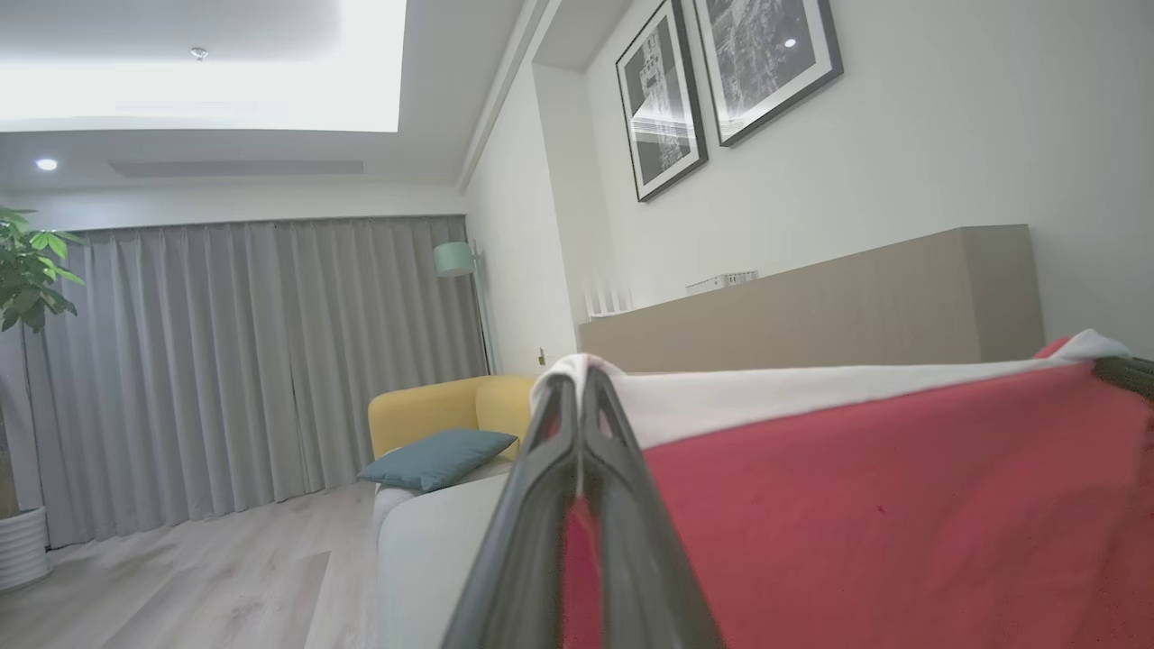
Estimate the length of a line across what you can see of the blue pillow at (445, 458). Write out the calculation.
Physical size ≈ 52.9 cm
Edge pixels: (380, 484), (506, 434)
Size in the image = √((506 − 380)² + (484 − 434)²) = 136 px
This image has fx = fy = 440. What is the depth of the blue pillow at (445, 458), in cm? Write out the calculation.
Distance from the camera = focal length × physical size ÷ size in the image = 440 × 52.9 ÷ 136 = 171.1 cm
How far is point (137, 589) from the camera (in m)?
1.883
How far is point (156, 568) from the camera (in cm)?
211.6
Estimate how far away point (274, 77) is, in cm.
230.3
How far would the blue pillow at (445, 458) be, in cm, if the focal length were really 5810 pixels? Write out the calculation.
Distance from the camera = focal length × physical size ÷ size in the image = 5810 × 52.9 ÷ 136 = 2259.9 cm
